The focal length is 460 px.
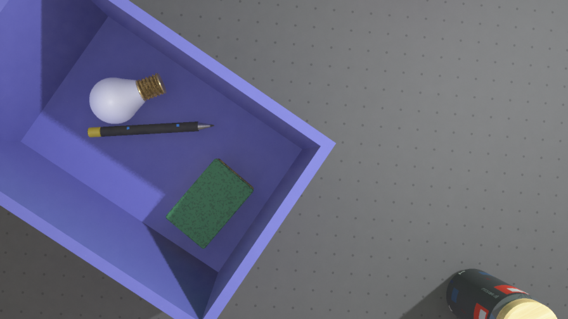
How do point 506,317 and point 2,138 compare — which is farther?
point 2,138

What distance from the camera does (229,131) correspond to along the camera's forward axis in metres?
0.551

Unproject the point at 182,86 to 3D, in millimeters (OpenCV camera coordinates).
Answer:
(-122, -88, 548)

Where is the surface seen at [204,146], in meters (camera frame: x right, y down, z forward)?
(-0.096, -0.016, 0.550)

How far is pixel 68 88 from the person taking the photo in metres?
0.540

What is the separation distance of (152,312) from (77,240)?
206 mm

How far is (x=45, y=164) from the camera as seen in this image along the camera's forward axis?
20.35 inches

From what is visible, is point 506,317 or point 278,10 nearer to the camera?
point 506,317

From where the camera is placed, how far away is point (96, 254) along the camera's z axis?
1.246ft

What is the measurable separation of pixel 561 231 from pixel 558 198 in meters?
0.042

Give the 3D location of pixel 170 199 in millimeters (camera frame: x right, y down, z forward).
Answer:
(-137, 48, 548)

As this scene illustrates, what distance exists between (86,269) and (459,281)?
17.64 inches

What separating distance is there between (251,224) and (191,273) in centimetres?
9.7

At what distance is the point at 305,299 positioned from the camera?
56.1 cm

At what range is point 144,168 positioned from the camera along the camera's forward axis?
0.546 meters

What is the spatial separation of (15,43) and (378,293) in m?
0.478

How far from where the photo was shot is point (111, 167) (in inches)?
21.41

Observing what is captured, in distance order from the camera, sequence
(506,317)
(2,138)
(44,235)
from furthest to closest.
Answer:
1. (44,235)
2. (2,138)
3. (506,317)

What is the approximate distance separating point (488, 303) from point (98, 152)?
467 millimetres

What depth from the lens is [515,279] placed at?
0.575m

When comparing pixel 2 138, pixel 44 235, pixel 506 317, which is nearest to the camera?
pixel 506 317

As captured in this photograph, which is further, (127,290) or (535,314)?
(127,290)

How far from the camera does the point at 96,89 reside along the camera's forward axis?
49.6 centimetres
